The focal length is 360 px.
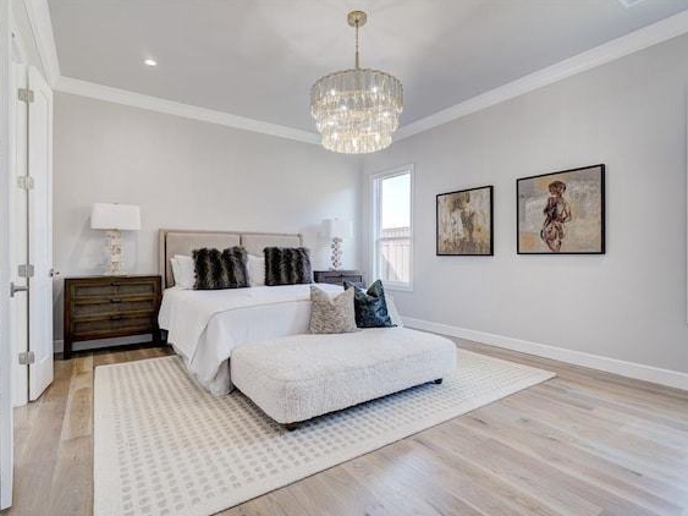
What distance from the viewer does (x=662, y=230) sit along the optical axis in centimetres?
307

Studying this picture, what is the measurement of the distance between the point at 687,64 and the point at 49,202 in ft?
17.4

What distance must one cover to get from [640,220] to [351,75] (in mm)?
2769

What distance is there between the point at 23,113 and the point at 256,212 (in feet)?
9.42

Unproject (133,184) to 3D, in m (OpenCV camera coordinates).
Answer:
(-2.53, -0.89, 4.28)

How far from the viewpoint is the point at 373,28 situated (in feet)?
9.90

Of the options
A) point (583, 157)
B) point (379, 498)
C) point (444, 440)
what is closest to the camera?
point (379, 498)

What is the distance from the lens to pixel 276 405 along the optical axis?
2123 millimetres

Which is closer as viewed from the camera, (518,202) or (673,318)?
(673,318)

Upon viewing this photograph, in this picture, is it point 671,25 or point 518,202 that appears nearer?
point 671,25

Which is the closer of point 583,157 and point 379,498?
point 379,498

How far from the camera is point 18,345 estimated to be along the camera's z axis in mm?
2534

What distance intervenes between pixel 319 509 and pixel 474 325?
342 cm

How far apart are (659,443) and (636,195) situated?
2083 mm

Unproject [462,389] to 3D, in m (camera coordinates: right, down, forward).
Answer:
(0.95, 1.05, 2.91)

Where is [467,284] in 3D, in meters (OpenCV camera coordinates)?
(1.55, 0.33, 4.59)

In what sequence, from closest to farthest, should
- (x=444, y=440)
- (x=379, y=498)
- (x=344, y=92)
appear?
(x=379, y=498), (x=444, y=440), (x=344, y=92)

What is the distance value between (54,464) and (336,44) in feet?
11.8

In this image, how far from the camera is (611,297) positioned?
11.0 ft

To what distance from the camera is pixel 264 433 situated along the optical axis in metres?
2.17

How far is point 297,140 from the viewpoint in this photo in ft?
18.3

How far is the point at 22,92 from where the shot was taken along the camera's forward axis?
253cm

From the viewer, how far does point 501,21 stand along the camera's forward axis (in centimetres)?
296
